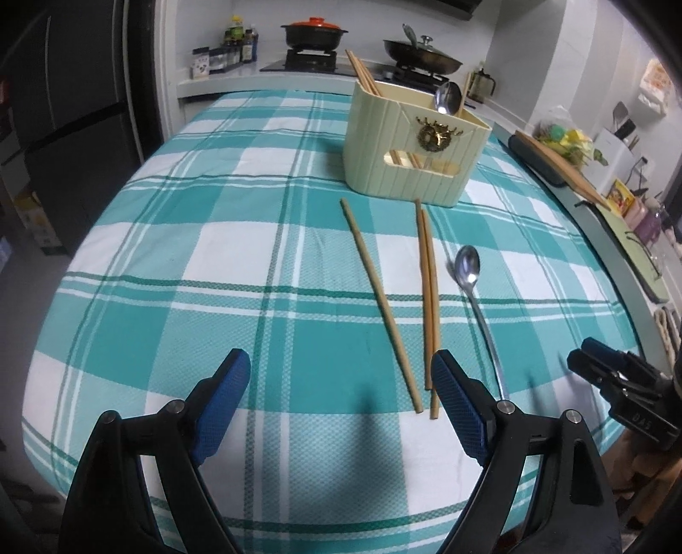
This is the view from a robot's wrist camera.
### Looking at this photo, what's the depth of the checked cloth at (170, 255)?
roughly 0.213 m

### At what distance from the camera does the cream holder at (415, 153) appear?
roughly 0.262 m

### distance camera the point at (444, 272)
roughly 0.248 m

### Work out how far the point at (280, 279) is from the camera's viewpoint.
roughly 0.215 m

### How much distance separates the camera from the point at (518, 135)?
roughly 0.559 m

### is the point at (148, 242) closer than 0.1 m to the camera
no

